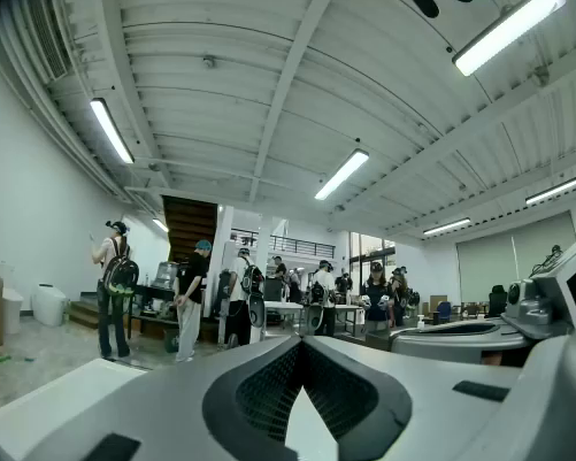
The surface at 177,193 has a depth from the camera of 3.15 m.
Along the camera's viewing axis, the surface at 253,104 is 1.64 m out.
The surface at 273,185 and the surface at 177,193 are 1.90 m apart.
The camera sees the surface at 217,217 at a depth of 3.89 m.
Between the surface at 273,185 and the surface at 370,168, the nearer to the camera turns out to be the surface at 370,168.
The camera sees the surface at 324,155 at a depth of 2.27 m.
The z-distance from the camera to the surface at 352,120 is 1.66 m.
The segment joining the surface at 253,104 and the surface at 217,217 has a length of 2.77 m.
